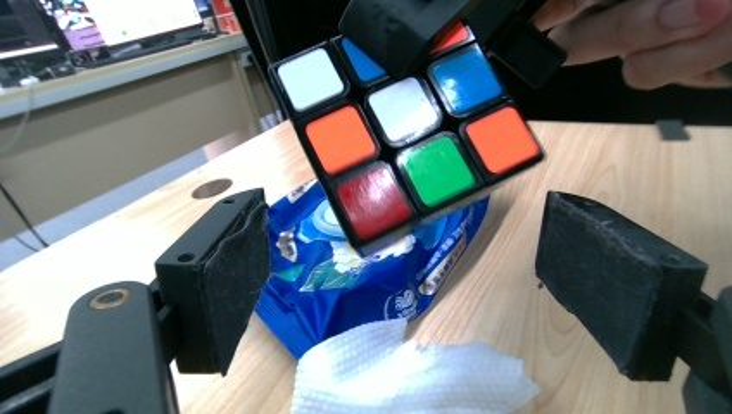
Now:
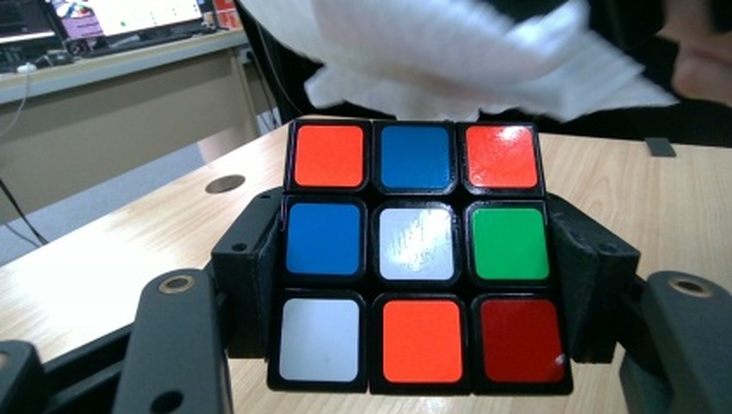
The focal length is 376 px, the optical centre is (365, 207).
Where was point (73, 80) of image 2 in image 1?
[75, 90]
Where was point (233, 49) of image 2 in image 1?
[234, 52]
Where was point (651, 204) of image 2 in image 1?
[663, 192]
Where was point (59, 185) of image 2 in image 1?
[66, 195]
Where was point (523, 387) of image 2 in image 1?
moved
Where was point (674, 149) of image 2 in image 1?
[688, 131]
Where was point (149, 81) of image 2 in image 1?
[150, 89]
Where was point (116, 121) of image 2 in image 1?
[119, 130]
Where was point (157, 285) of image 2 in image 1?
on the gripper
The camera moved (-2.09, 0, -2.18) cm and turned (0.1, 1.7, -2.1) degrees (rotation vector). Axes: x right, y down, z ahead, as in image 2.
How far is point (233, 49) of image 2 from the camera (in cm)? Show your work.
Match in image 1: (234, 52)
Lens distortion: small
With the camera's turn undone = (234, 52) rotated by (-0.1, -1.7, 2.1) degrees = (227, 46)
Parallax in x = 227 − 233 = -6 px, too small to triangulate
Estimated depth ≈ 175.1 cm
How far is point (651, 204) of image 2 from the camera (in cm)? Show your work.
Match in image 1: (663, 192)
Lens distortion: small
With the camera's turn undone = (663, 192) rotated by (-0.1, -1.7, 2.1) degrees = (646, 203)
Parallax in x = 646 − 651 = -5 px, too small to triangulate
Estimated depth ≈ 31.4 cm
